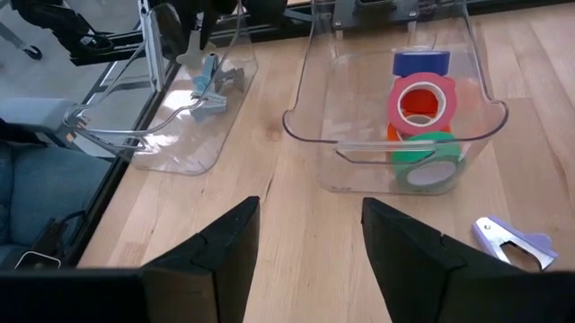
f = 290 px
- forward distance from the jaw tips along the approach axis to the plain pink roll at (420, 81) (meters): 0.199
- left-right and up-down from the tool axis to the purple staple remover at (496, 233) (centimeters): 16.9 right and 9.0 down
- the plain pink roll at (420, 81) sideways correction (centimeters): 12.1 right
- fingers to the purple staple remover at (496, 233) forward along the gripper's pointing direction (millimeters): 114
